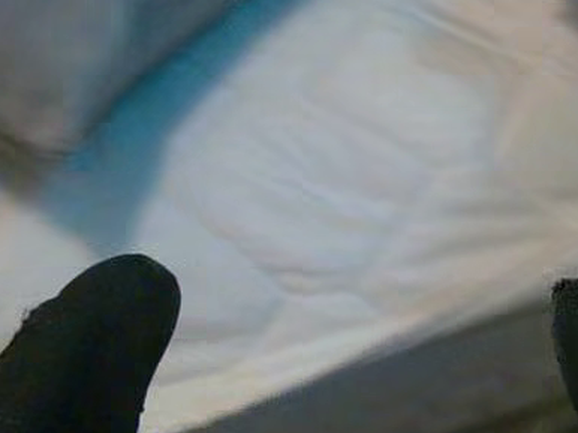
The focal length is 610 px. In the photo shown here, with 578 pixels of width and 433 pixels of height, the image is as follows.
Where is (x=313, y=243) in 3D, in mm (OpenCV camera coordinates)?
(13, 15, 329)

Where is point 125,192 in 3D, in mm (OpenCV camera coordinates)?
(-88, -13, 334)

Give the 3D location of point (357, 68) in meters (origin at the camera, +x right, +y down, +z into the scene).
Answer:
(0.042, -0.091, 0.381)

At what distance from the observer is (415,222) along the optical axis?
1.103 ft

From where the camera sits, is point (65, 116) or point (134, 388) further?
point (65, 116)

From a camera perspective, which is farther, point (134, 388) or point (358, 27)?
point (358, 27)

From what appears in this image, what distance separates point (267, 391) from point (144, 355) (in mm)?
232

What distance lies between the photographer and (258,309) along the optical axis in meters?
0.317

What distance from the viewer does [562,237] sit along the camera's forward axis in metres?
0.334

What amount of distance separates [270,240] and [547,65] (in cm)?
21.0

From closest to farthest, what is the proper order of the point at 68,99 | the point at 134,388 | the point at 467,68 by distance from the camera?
the point at 134,388 < the point at 68,99 < the point at 467,68

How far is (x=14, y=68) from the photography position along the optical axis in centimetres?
23.8

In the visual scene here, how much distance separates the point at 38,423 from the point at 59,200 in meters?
0.287

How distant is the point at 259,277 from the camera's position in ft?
1.054

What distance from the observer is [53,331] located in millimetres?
75

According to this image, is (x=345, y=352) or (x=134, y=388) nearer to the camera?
(x=134, y=388)

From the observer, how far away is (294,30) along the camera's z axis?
0.397 metres

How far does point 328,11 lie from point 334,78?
5.9 centimetres

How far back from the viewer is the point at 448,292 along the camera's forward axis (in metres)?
0.323

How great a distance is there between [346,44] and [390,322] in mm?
181

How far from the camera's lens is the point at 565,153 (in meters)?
0.355

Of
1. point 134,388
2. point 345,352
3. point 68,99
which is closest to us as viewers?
point 134,388

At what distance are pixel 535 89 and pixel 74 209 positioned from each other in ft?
0.913
